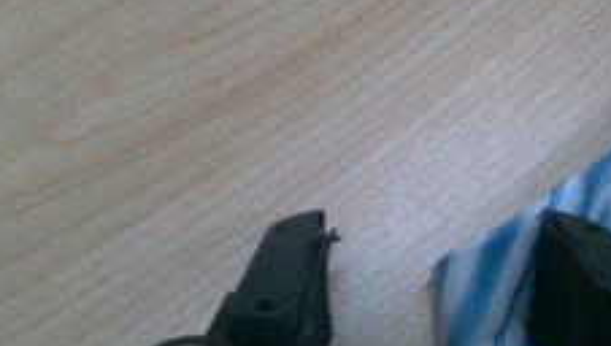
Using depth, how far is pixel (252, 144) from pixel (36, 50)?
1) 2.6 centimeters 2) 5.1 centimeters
2) 5.1 centimeters
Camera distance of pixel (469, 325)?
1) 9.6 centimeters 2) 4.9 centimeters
1) 9.6 centimeters
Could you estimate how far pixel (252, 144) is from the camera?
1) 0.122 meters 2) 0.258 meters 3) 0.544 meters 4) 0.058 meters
1) 0.122 meters
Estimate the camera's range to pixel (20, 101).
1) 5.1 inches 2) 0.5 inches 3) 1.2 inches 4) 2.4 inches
1) 5.1 inches
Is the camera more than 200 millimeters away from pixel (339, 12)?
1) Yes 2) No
2) No
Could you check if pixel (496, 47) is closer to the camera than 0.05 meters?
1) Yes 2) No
2) No
